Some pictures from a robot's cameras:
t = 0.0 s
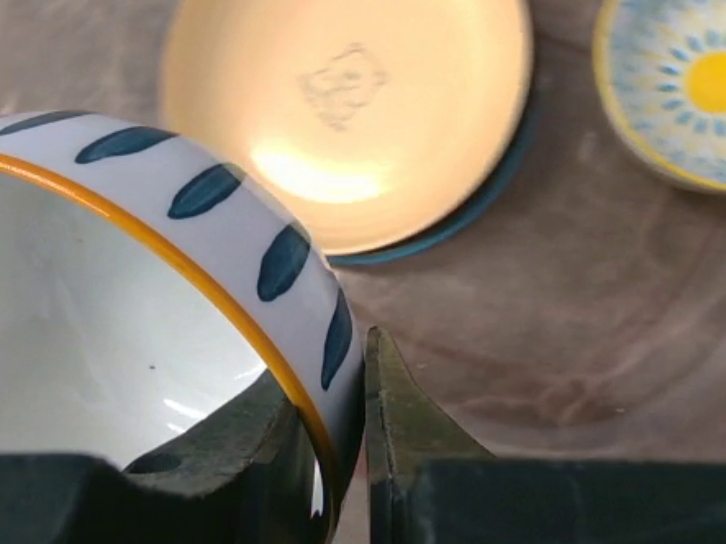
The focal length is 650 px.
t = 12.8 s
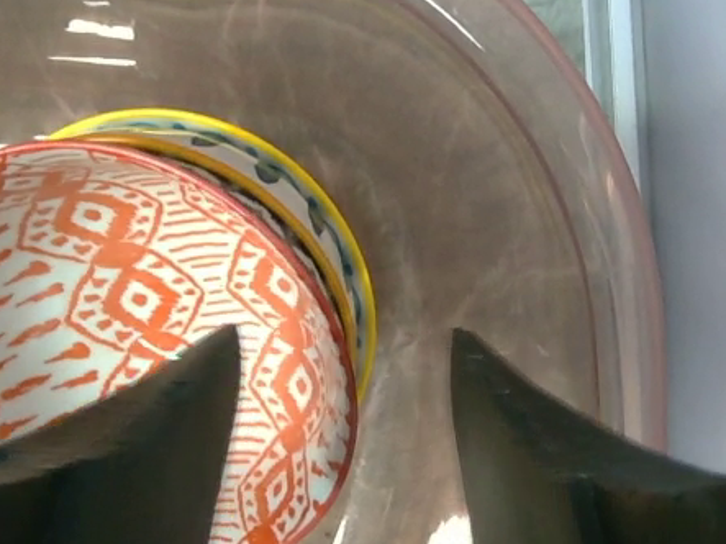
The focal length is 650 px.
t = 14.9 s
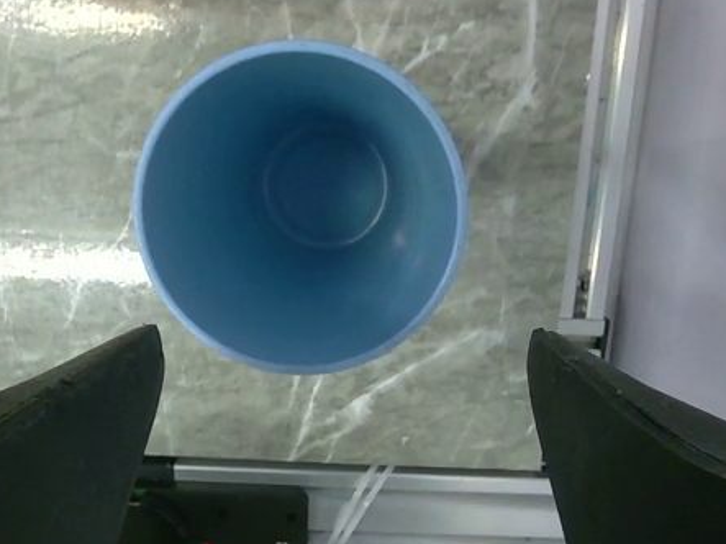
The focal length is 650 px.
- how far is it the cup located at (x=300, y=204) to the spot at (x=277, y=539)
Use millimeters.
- 210 millimetres
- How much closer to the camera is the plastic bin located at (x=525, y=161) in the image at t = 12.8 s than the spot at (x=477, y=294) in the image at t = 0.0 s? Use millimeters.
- 103 millimetres
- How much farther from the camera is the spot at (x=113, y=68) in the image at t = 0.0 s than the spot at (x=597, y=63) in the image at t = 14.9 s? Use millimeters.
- 111 millimetres
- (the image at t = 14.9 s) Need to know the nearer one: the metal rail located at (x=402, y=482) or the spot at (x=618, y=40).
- The spot at (x=618, y=40)
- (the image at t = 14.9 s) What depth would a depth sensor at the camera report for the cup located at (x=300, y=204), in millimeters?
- 297 millimetres
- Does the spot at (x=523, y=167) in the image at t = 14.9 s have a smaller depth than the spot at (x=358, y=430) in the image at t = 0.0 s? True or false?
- False
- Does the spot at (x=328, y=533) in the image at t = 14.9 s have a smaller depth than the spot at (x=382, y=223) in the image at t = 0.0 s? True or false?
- False
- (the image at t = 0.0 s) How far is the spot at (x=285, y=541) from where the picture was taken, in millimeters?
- 89 millimetres
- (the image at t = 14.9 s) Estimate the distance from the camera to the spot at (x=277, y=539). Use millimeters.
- 383 millimetres
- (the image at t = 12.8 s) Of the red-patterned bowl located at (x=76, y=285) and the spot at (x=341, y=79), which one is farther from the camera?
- The spot at (x=341, y=79)
